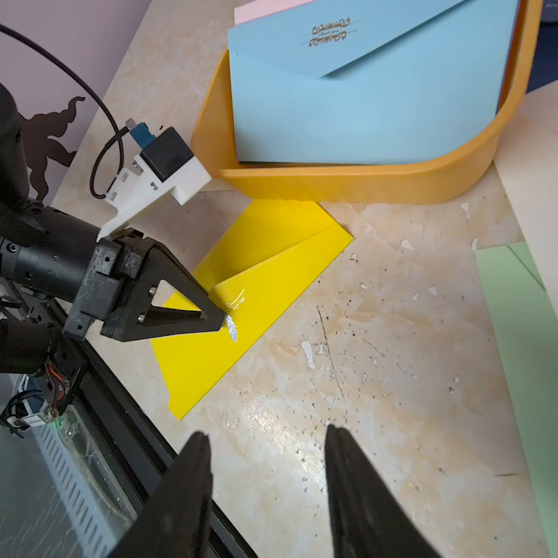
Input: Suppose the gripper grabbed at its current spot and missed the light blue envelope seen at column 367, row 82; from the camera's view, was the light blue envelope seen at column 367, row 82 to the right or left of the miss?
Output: right
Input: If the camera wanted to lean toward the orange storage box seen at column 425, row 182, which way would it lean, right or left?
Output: right
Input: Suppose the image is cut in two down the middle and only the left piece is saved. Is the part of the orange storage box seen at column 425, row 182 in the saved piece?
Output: no
